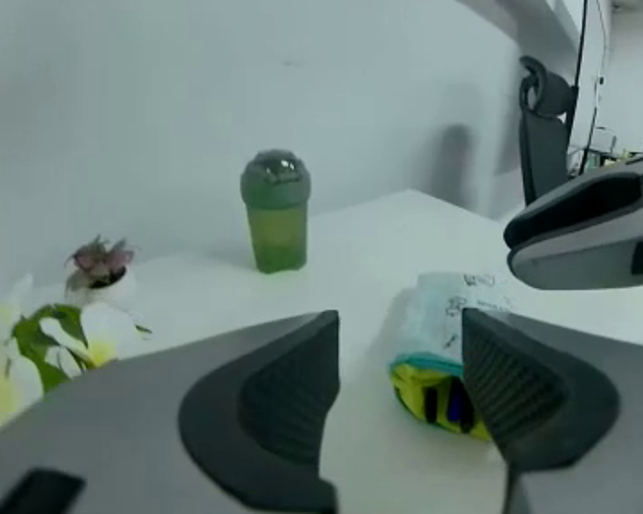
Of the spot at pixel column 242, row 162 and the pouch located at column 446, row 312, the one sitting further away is the spot at pixel column 242, row 162.
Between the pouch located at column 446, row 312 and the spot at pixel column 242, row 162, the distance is 43.1 cm.
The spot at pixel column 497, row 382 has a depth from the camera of 7.1 cm.
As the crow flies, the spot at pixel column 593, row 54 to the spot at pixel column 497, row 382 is 177.5 cm.
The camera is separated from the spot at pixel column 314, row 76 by 46.3 cm.
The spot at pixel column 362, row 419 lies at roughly 21.7 cm from the camera.
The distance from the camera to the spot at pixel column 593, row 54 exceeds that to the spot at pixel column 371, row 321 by 35.1 cm.
